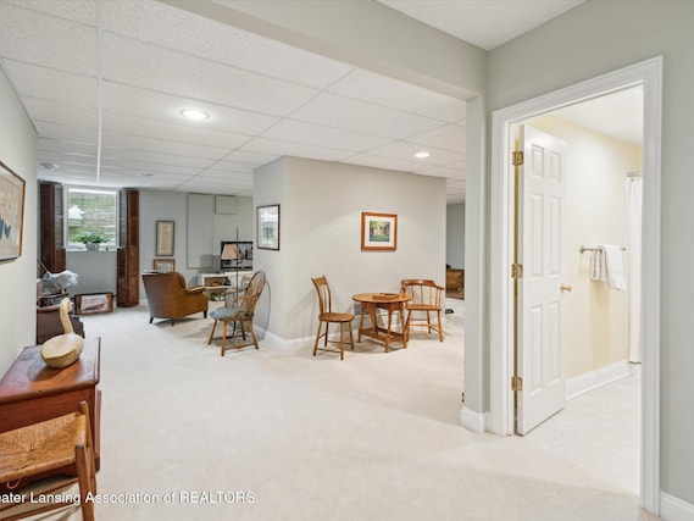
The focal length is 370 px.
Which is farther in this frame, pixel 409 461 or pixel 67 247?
pixel 67 247

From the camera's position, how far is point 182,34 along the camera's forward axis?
191 centimetres

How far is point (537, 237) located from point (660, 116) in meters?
1.06

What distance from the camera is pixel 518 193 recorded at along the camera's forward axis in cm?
259

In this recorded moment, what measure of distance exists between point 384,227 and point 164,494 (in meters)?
4.20

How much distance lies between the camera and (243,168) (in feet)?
17.5

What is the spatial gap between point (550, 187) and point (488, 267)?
2.75 feet

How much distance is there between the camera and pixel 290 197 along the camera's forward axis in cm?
454

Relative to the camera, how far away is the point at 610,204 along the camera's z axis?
3740mm

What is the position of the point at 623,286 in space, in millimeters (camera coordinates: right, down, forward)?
(2446, 227, 3418)

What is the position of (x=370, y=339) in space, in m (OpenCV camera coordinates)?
(0.31, 1.10, 5.17)

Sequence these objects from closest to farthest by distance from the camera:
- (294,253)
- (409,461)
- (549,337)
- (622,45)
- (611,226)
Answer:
(622,45)
(409,461)
(549,337)
(611,226)
(294,253)

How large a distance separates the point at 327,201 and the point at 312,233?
474 millimetres

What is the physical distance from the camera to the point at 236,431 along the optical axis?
255 centimetres

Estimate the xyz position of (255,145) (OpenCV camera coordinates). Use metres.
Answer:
(-1.01, -1.26, 4.03)

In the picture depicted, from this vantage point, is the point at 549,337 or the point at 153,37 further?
the point at 549,337

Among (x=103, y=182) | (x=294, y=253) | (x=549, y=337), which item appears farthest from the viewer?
(x=103, y=182)

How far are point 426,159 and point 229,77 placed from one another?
2916 mm

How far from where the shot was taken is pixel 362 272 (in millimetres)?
5271

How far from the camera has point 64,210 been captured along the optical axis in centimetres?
684

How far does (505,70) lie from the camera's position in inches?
97.4

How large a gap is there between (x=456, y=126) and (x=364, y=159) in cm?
154

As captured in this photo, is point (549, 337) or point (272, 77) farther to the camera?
point (549, 337)
